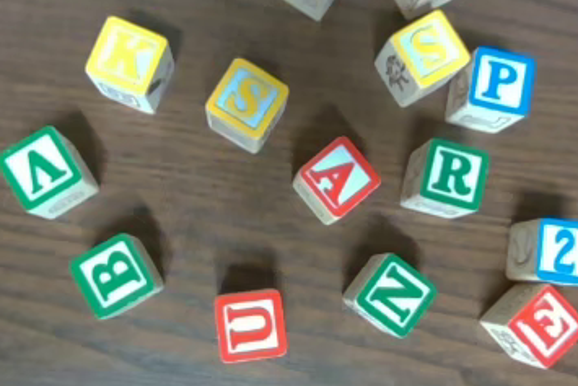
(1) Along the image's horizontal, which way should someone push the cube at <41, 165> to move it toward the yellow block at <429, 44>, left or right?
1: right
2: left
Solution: 1
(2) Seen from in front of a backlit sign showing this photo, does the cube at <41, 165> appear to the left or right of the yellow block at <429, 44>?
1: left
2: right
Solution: 1
